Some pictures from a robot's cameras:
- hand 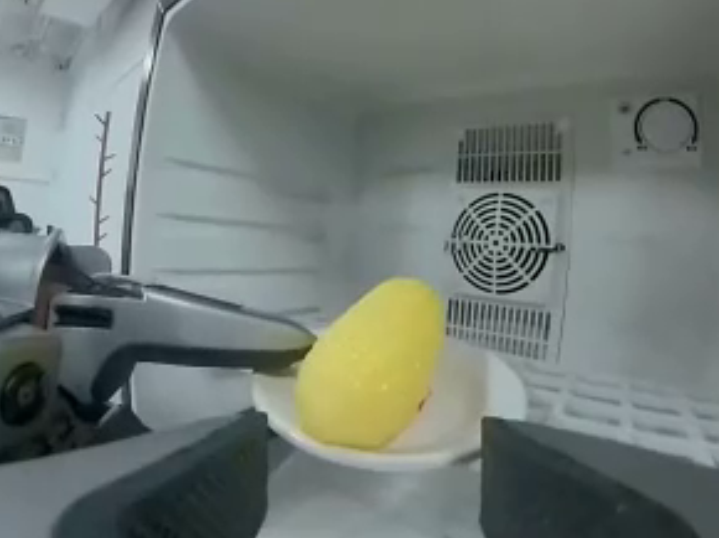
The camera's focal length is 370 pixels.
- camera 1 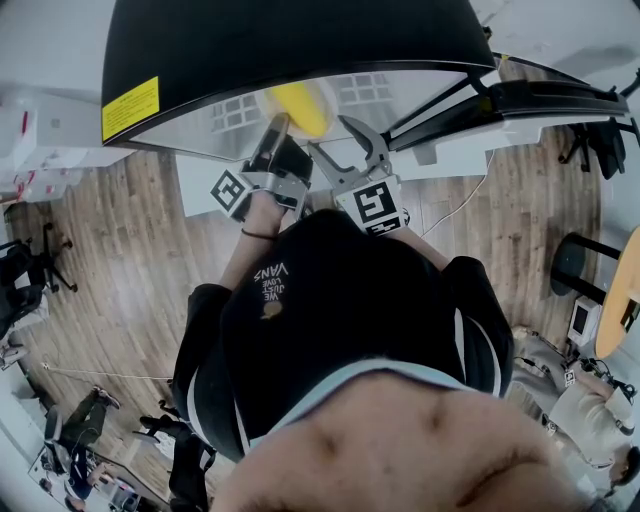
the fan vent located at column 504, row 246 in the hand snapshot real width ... 79 millimetres
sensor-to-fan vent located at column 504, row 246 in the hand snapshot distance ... 284 millimetres
